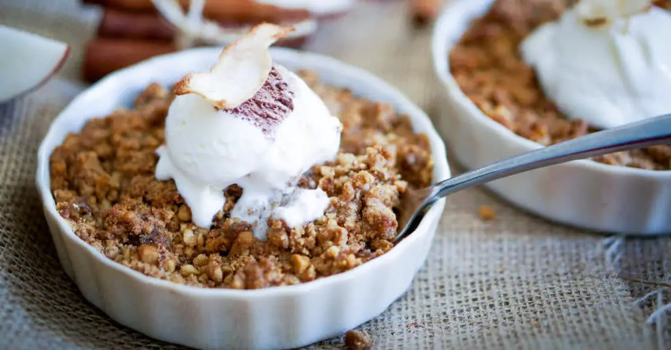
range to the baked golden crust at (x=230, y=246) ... 29 centimeters
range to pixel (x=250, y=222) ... 30 centimeters
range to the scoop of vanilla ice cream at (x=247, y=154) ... 29 centimeters
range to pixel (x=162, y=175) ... 30 centimeters
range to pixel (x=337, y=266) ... 28 centimeters
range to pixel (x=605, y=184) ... 33 centimeters
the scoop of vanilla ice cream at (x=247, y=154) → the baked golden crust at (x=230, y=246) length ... 3 centimeters
